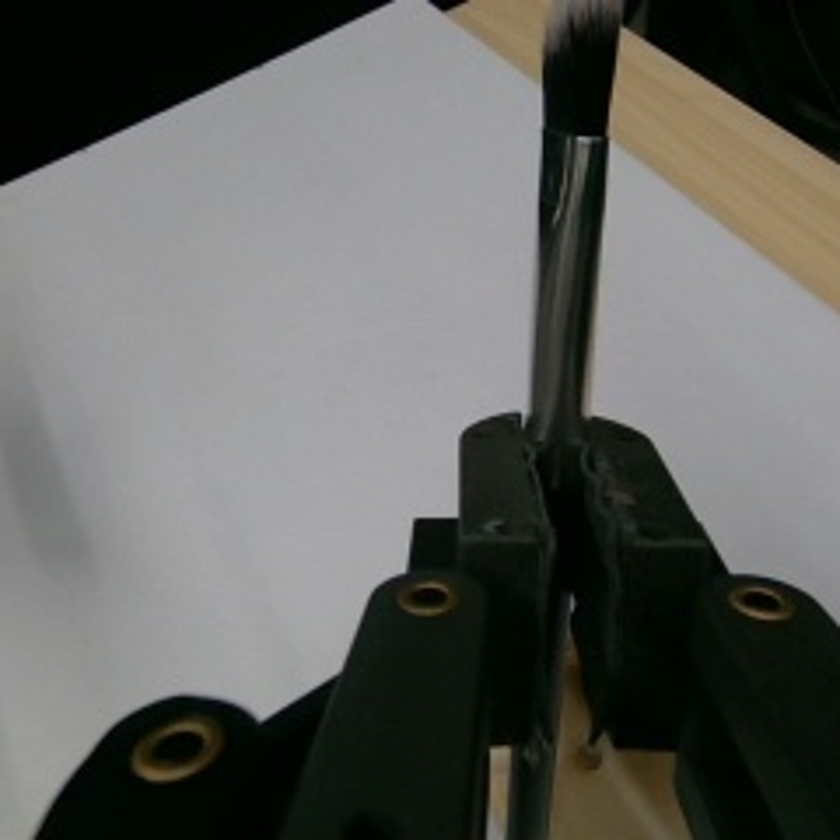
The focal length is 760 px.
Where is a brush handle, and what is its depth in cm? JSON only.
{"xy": [572, 159], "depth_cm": 8.1}
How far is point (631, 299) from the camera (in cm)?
36.2
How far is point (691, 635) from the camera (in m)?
0.07
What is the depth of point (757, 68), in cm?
125.9
